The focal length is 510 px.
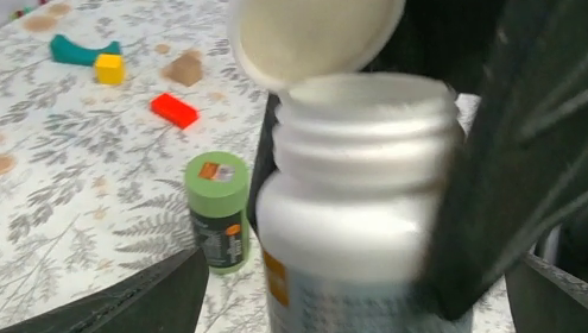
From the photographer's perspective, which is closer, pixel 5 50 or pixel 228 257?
pixel 228 257

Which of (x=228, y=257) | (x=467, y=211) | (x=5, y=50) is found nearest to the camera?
(x=467, y=211)

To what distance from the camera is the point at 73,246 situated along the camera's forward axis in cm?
48.3

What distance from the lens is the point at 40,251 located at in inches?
18.80

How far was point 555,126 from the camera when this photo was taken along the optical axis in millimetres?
94

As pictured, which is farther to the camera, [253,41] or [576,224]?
[576,224]

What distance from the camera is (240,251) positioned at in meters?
0.454

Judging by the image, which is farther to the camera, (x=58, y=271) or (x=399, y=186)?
(x=58, y=271)

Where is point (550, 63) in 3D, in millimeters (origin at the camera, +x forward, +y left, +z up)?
(89, -47, 19)

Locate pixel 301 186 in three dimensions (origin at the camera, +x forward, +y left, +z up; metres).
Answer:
(0.100, -0.002, -0.004)

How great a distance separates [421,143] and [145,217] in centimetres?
45.1

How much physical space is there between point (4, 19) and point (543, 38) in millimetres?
811

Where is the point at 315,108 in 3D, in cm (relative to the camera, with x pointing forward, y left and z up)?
(9.6, -0.4, 1.1)

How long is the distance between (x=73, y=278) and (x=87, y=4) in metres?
0.456

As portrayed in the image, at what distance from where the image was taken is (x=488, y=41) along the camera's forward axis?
14.0 centimetres

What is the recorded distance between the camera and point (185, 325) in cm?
13.7

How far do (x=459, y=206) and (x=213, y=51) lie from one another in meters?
0.655

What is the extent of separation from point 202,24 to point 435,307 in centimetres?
70.9

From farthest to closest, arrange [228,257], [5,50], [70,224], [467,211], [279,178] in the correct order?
[5,50]
[70,224]
[228,257]
[279,178]
[467,211]

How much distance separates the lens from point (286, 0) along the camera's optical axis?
10.0cm

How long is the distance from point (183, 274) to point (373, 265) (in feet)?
0.203

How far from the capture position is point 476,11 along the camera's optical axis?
13.8cm

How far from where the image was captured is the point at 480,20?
0.455ft
